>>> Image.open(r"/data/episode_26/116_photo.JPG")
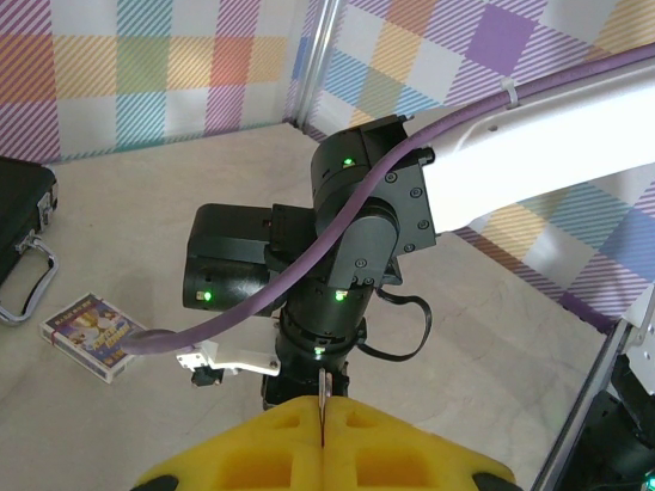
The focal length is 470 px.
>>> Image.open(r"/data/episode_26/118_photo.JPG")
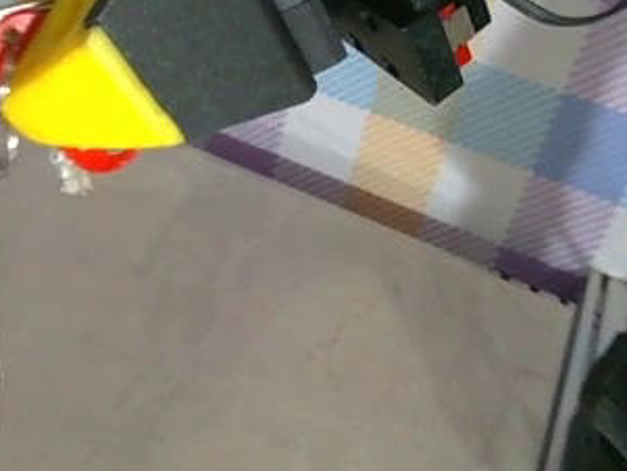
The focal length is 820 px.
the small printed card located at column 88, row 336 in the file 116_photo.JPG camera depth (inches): 17.1
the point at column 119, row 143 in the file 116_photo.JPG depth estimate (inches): 29.7
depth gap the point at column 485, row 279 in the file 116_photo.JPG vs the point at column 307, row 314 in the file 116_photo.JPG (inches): 16.7
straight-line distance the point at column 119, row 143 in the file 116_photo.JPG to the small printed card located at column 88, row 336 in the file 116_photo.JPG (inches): 16.7
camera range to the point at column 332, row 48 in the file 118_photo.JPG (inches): 7.5
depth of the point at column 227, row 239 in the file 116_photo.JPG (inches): 11.3
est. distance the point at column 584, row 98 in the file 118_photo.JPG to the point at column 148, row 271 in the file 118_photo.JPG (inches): 16.7
